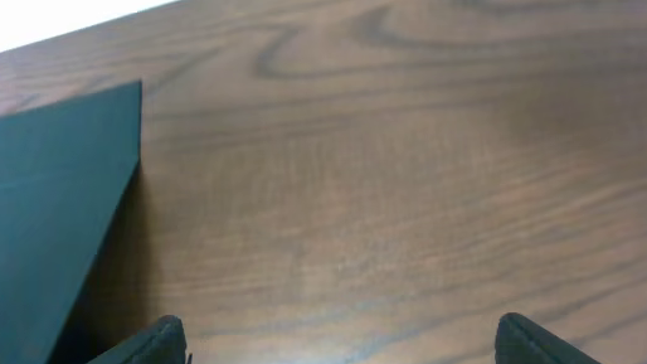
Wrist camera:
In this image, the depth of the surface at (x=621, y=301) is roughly 23.3 cm.
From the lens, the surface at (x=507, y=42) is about 29.3 cm away.
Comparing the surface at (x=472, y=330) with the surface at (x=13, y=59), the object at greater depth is the surface at (x=13, y=59).
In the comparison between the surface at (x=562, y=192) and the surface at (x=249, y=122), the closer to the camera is the surface at (x=562, y=192).
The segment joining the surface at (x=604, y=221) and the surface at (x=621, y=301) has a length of 4.9 cm.
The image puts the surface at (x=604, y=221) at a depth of 24.6 cm.
